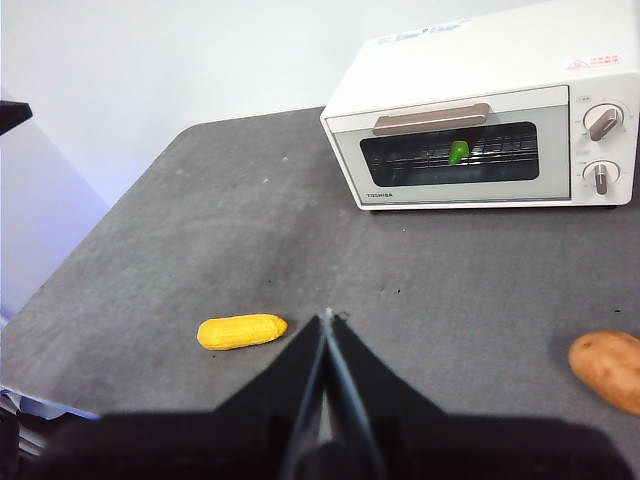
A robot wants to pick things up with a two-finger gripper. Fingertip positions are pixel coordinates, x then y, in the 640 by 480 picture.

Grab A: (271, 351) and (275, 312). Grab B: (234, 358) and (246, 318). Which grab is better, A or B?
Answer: B

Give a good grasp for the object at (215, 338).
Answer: [[247, 361], [256, 312]]

